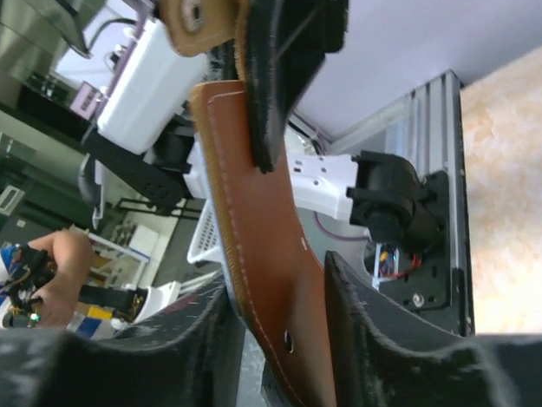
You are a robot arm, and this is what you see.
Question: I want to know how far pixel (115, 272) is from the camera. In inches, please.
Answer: 175.4 in

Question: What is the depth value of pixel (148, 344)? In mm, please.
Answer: 64 mm

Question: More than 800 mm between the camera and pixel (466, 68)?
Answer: no

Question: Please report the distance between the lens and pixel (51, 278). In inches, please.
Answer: 37.9 in

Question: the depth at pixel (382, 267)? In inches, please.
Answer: 20.1 in

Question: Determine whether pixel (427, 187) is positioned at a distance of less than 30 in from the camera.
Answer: yes

